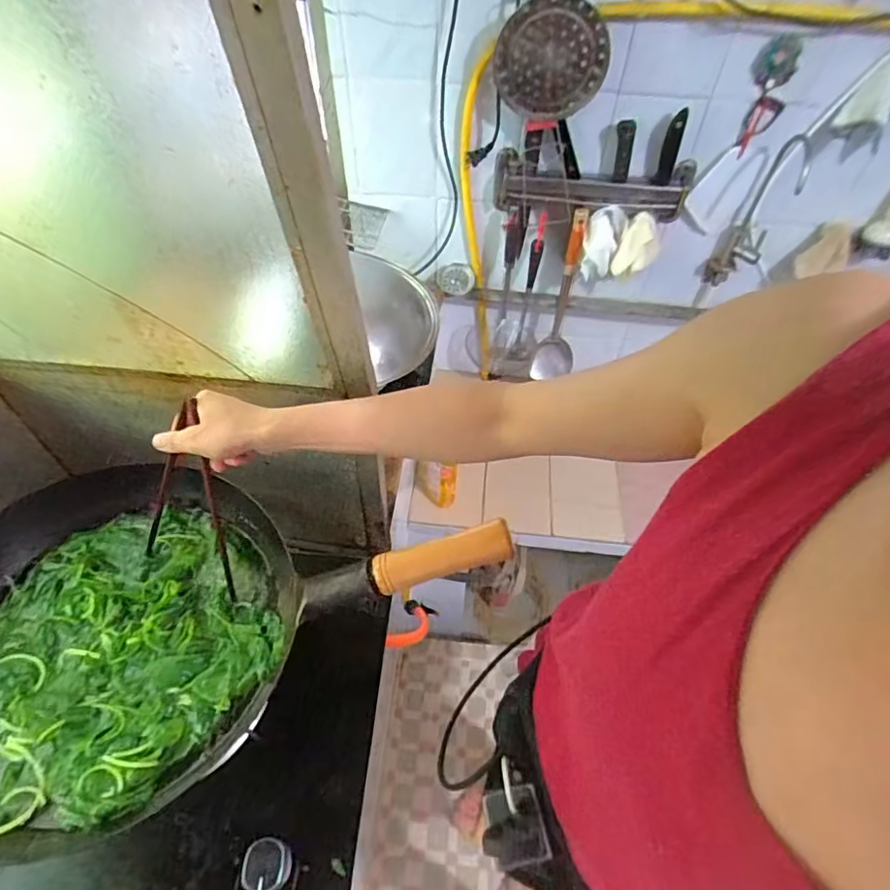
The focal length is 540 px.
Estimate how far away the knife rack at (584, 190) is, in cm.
95.7
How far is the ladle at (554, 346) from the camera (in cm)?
109.8
